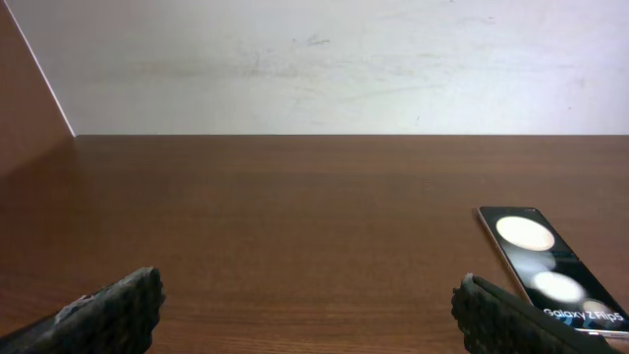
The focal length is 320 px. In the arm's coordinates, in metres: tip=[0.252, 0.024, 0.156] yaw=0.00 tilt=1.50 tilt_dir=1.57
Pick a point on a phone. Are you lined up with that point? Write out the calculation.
Phone: at (562, 288)
Spot straight below the gripper: below the picture
Error right in the picture ~ 0.222 m
Error up in the picture ~ 0.136 m
Picture right, in the arm's axes = (cos(yaw), sin(yaw)) = (cos(0.00), sin(0.00)) = (1.000, 0.000)
Picture up, in the arm's axes = (-sin(yaw), cos(yaw)) = (0.000, 1.000)
Move = error right * picture right + error up * picture up = 0.222 * (1.000, 0.000) + 0.136 * (0.000, 1.000) = (0.222, 0.136) m
New position = tip + move = (0.252, 0.024) + (0.222, 0.136) = (0.474, 0.160) m
Distance to move = sqrt(0.222**2 + 0.136**2) = 0.260 m
Lined up (within 0.02 m)? 0.260 >= 0.02, so no
